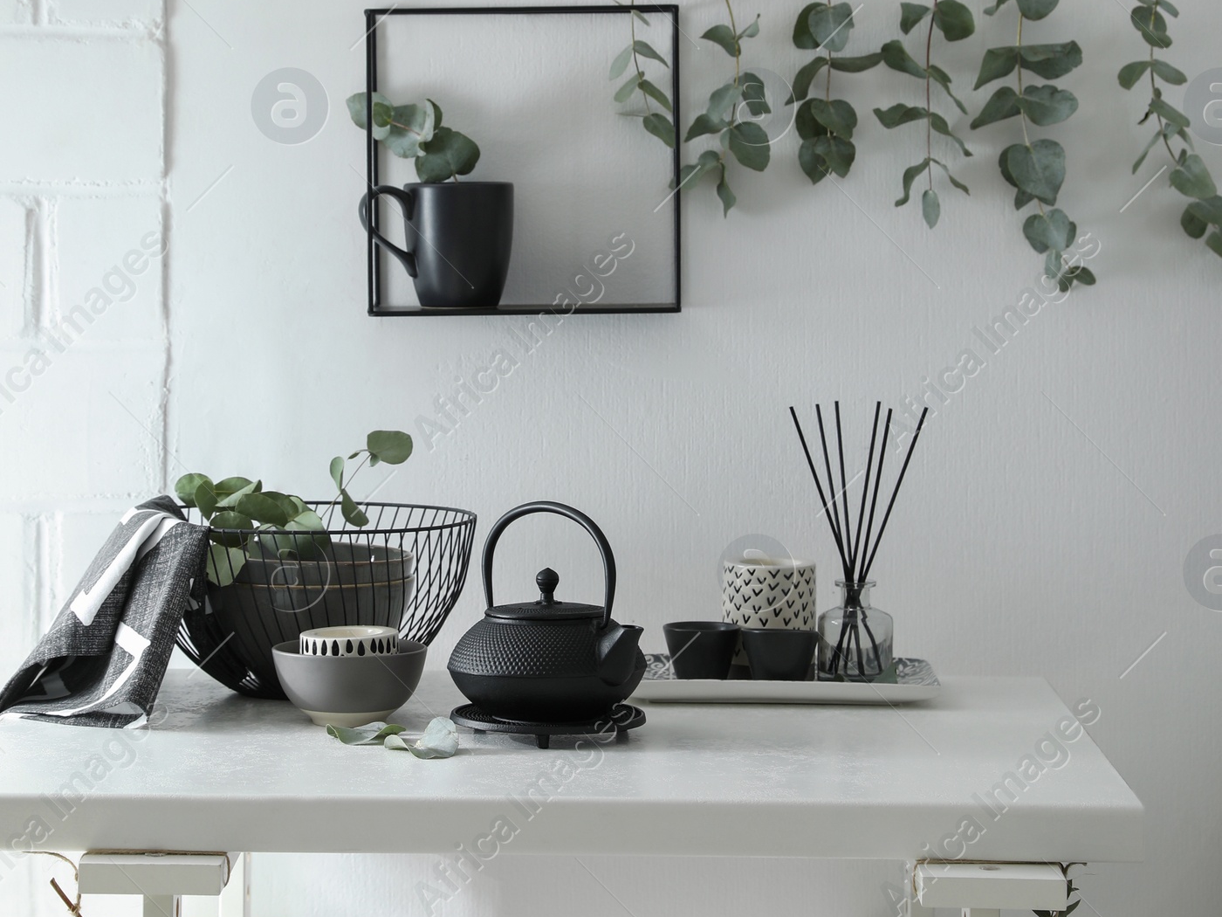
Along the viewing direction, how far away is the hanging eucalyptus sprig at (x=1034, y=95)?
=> Relative to the camera, the hanging eucalyptus sprig at (x=1034, y=95) sits at a depth of 1.91m.
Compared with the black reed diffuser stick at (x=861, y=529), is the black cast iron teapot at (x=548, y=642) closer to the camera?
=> Yes
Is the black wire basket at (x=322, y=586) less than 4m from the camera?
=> Yes
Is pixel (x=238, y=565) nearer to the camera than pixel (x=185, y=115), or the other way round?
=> Between pixel (x=185, y=115) and pixel (x=238, y=565), the lens is nearest to pixel (x=238, y=565).
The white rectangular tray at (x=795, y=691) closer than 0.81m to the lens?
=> No
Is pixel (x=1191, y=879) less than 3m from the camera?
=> Yes
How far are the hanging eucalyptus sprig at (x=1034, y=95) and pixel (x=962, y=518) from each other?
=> The hanging eucalyptus sprig at (x=1034, y=95) and pixel (x=962, y=518) sit about 0.37m from each other.
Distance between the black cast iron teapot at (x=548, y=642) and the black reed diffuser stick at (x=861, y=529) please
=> The black cast iron teapot at (x=548, y=642) and the black reed diffuser stick at (x=861, y=529) are 0.42m apart.
